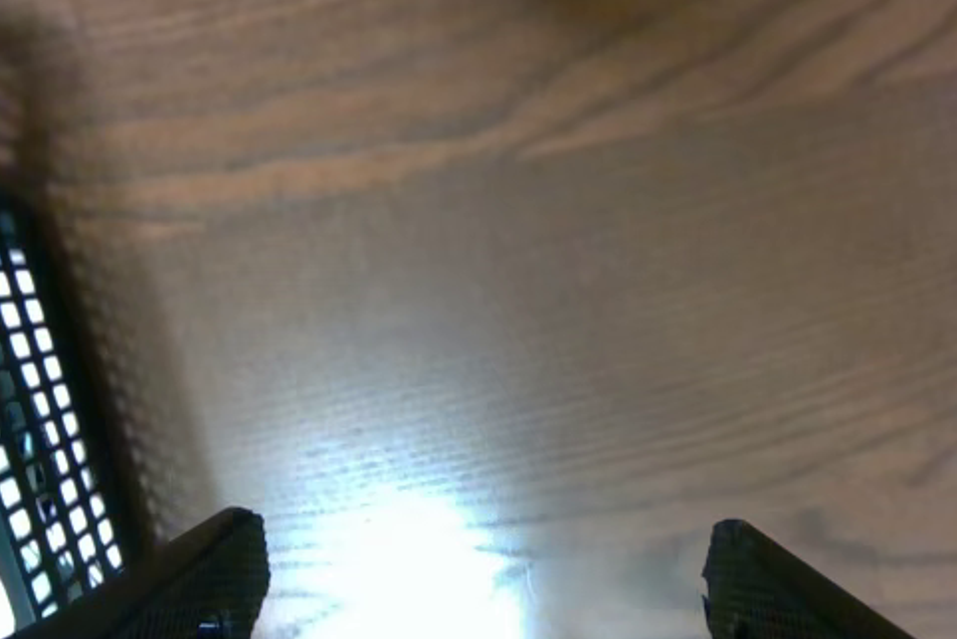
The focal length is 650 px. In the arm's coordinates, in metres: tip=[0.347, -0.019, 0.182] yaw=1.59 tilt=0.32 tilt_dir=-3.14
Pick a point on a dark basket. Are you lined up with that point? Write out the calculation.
Dark basket: at (52, 528)
Going straight down, the gripper lands at: (481, 361)
Offset right in the picture ≈ -0.161 m
Offset up in the picture ≈ -0.058 m
Picture right, in the arm's axes = (cos(yaw), sin(yaw)) = (cos(1.59), sin(1.59)) = (-0.019, 1.000)
Picture up, in the arm's axes = (-sin(yaw), cos(yaw)) = (-1.000, -0.019)
Move = offset right × picture right + offset up × picture up = -0.161 × (-0.019, 1.000) + (-0.058) × (-1.000, -0.019) = (0.061, -0.160) m
New position = tip + move = (0.347, -0.019) + (0.061, -0.160) = (0.408, -0.179) m
Distance to move = √(0.061² + (-0.160)²) = 0.171 m
Lined up (within 0.02 m)? 0.171 ≥ 0.02, so no
